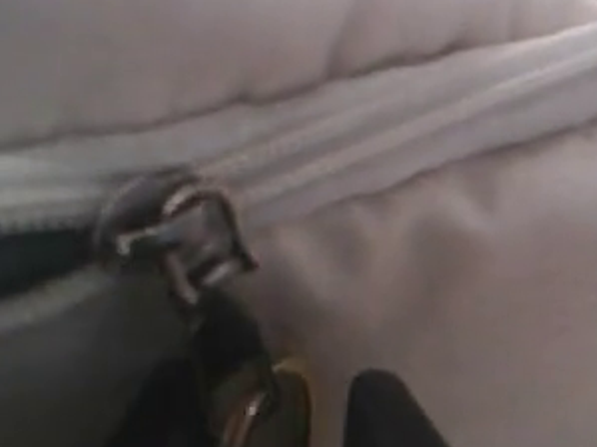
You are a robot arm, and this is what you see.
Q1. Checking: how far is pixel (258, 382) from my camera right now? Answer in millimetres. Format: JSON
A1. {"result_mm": 108}

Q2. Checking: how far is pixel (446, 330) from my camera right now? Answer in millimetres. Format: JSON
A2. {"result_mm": 127}

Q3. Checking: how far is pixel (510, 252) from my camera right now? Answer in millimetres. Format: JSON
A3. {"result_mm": 128}

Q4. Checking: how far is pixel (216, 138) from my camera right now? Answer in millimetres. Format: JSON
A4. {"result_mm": 105}

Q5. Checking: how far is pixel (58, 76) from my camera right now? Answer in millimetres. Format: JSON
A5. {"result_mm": 94}

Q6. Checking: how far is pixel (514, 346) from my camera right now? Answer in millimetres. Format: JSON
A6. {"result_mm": 133}

